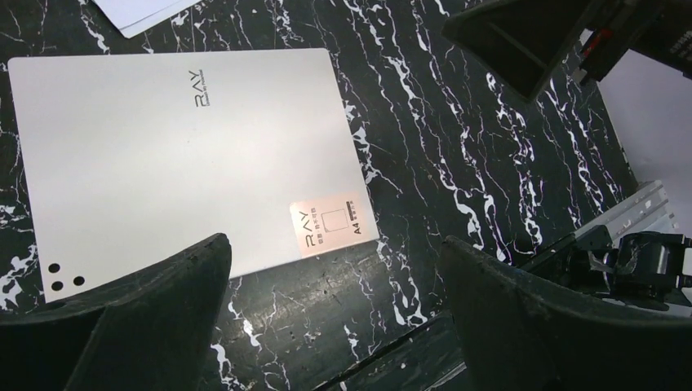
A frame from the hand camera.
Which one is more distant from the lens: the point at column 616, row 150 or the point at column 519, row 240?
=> The point at column 616, row 150
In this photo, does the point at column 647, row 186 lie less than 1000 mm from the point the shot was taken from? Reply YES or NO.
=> YES
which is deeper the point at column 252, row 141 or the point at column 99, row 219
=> The point at column 252, row 141
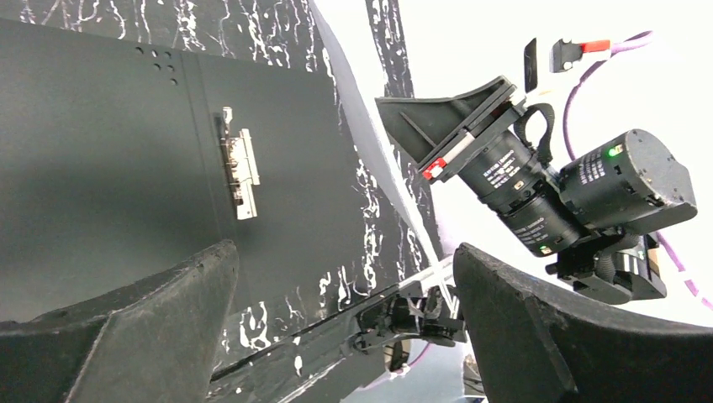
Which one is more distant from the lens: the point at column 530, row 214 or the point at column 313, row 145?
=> The point at column 313, row 145
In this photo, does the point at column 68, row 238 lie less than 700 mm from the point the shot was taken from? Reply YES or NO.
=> YES
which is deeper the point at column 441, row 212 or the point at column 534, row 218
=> The point at column 441, row 212
